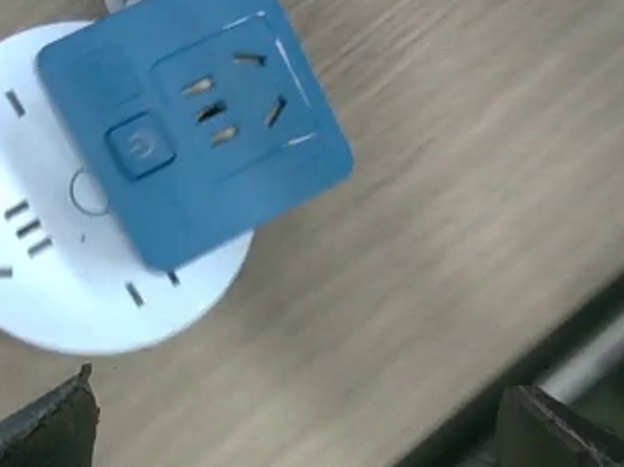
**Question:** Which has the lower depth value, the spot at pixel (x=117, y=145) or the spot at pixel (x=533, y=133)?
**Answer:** The spot at pixel (x=117, y=145) sits closer.

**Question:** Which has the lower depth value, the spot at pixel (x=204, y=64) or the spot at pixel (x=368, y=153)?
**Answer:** The spot at pixel (x=204, y=64) sits closer.

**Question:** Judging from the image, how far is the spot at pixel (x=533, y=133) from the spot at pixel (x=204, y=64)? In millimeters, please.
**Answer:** Roughly 164 millimetres in a straight line.

